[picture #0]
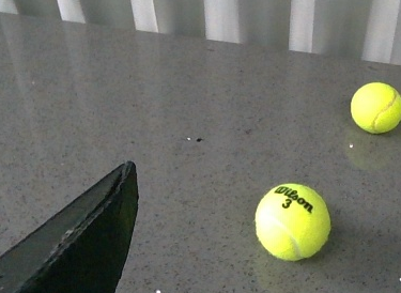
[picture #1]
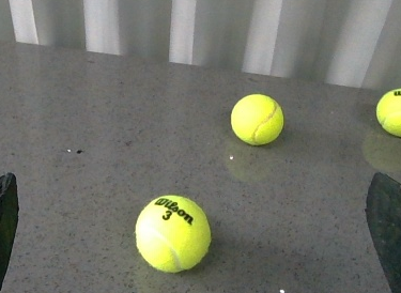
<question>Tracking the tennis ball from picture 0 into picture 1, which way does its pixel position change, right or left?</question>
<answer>Left</answer>
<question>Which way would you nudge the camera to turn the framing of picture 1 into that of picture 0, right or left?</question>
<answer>Left</answer>
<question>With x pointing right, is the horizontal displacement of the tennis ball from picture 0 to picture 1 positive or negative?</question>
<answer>Negative</answer>
